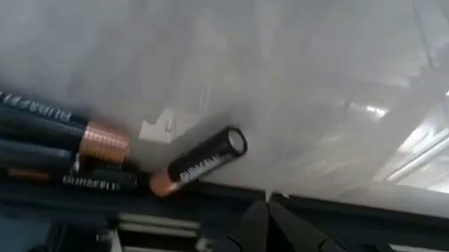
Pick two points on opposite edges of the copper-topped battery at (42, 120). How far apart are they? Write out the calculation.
Actual size ≈ 1.2 cm
Edges: (37, 139), (48, 103)
Size in the image = √((48 − 37)² + (139 − 103)²) = 38 px
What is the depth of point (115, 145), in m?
0.091
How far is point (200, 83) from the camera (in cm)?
7.7
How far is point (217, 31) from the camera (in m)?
0.064
